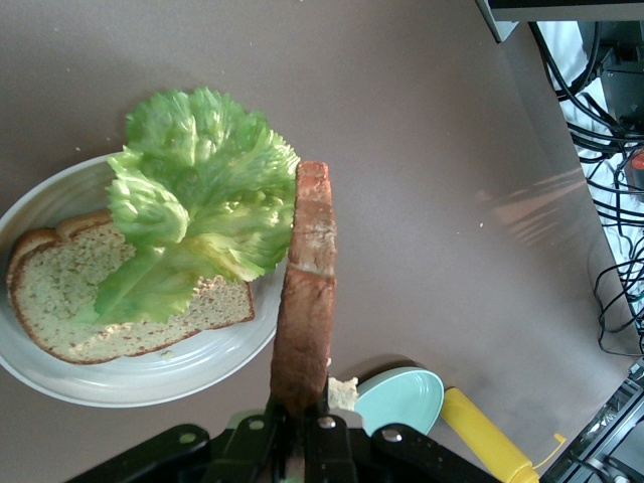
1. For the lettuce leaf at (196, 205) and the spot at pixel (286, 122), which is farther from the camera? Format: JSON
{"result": "spot at pixel (286, 122)"}
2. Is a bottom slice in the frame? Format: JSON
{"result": true}
